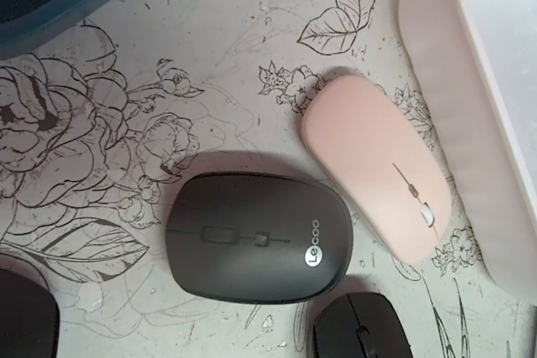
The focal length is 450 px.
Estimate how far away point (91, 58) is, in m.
0.211
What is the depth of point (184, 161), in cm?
22.6
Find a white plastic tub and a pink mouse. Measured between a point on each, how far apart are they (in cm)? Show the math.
White plastic tub: at (525, 14), depth ≈ 33.7 cm
Pink mouse: at (359, 135), depth ≈ 24.8 cm
Gap in the image plane ≈ 16.1 cm
Depth gap = 33.7 − 24.8 = 8.9 cm
Distance = √(gap in the image plane² + depth gap²) = √(16.1² + 8.9²) = 18.4 cm
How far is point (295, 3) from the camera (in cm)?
26.1
